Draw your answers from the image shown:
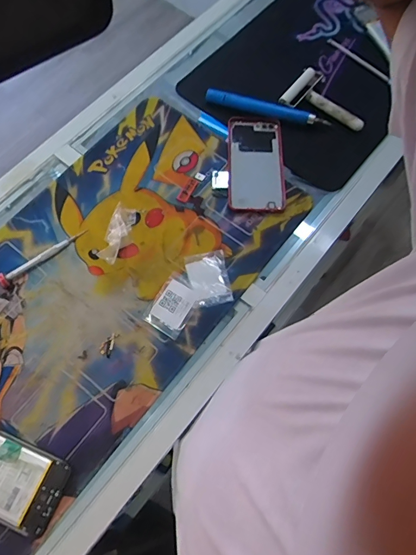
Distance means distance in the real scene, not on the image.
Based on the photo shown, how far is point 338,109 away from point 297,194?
0.148 m

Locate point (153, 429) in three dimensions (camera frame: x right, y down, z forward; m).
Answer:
(-0.059, 0.166, 0.436)

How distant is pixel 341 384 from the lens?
246mm

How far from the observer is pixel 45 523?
39.2 centimetres

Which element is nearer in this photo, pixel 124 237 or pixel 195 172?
pixel 124 237

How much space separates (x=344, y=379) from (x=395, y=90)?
0.641ft

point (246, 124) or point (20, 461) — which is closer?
point (20, 461)

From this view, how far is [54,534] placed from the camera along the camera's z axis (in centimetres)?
39.2

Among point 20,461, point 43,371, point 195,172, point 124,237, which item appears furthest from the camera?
point 195,172

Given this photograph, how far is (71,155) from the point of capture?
1.862ft

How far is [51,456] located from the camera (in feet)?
1.362

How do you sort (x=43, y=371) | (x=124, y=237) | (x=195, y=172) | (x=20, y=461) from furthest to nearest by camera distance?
(x=195, y=172), (x=124, y=237), (x=43, y=371), (x=20, y=461)

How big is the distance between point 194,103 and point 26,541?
0.576 meters

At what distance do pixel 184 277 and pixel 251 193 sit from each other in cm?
18.9

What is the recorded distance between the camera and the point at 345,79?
0.702 meters

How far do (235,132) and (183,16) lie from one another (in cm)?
194.2

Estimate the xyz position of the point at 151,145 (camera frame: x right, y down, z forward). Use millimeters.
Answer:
(-80, -188, 571)

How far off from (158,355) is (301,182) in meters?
0.299

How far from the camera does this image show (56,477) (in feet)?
1.333

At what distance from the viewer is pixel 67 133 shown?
57.7cm

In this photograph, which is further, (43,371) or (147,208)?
(147,208)

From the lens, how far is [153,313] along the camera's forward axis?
0.477m

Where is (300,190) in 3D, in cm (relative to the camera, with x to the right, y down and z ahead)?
(12.4, -11.7, 53.7)
